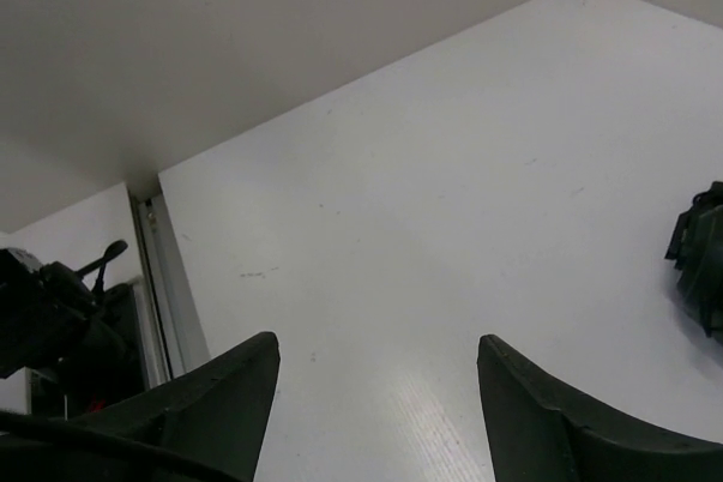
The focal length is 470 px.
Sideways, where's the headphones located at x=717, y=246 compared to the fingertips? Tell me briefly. 0.217 meters right.
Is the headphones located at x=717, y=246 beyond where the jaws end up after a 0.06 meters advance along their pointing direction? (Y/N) Y
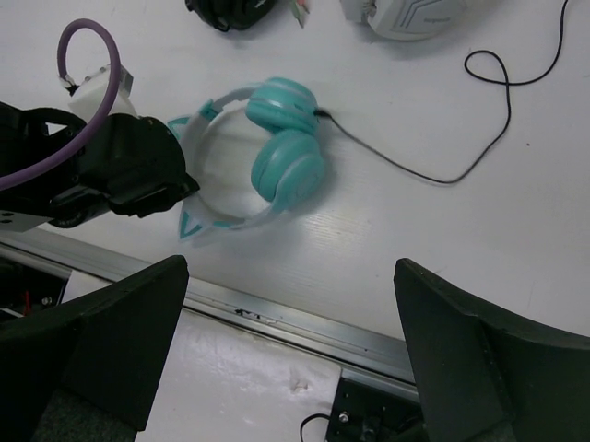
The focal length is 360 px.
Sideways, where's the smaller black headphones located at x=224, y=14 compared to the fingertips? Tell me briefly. 0.099 meters left.
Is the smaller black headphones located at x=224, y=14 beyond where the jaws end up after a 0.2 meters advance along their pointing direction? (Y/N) Y
